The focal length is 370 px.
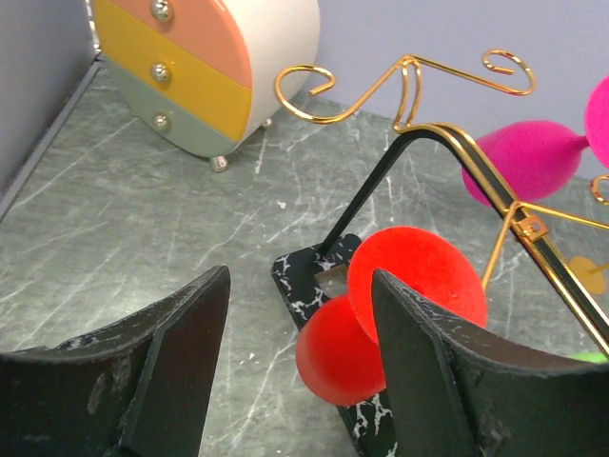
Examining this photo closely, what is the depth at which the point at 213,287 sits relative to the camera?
12.8 cm

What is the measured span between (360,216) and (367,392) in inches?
13.58

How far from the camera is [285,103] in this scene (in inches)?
9.46

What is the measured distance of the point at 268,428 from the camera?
39.3 centimetres

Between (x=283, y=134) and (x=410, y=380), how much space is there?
1.863 ft

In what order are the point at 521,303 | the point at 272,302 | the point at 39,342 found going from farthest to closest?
the point at 521,303 > the point at 272,302 > the point at 39,342

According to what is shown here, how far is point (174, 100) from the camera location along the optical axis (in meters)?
0.463

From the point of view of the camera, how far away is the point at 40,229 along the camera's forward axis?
1.417 feet

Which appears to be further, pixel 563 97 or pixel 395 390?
pixel 563 97

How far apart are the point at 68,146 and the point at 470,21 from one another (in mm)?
617

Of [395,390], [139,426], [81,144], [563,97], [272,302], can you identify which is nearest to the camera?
[139,426]

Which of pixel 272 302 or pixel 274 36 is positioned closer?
pixel 274 36

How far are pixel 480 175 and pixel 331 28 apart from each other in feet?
1.486

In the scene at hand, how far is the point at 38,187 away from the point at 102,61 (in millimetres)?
268

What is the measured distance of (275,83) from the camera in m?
0.247

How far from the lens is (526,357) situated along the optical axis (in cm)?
6.9

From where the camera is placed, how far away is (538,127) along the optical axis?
324 mm

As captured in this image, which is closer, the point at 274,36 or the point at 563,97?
the point at 274,36

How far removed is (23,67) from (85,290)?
11.47 inches

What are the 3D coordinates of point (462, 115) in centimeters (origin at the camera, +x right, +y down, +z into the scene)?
(31.0, -22.4, 72.0)

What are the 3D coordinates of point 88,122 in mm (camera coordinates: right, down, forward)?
(-309, -156, 529)

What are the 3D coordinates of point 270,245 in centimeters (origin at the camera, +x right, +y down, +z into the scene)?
(-4.5, 1.9, 51.0)

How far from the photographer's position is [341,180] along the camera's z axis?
610 mm
